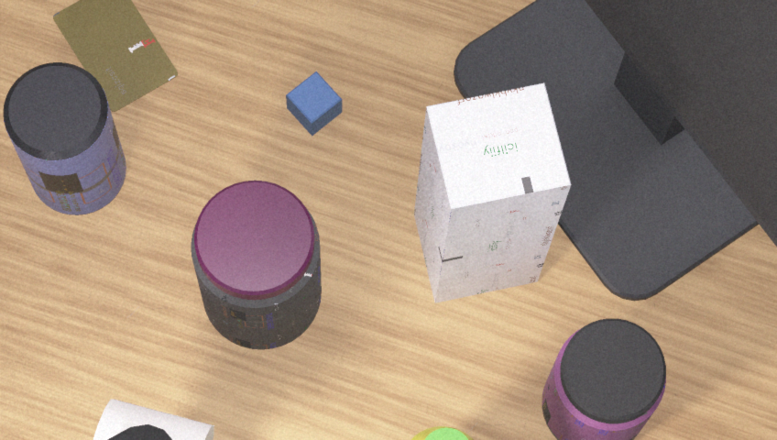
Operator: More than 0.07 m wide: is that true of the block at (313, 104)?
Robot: no
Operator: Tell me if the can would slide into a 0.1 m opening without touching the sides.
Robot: yes
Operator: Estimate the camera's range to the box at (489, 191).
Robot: Somewhere near 1.15 m.
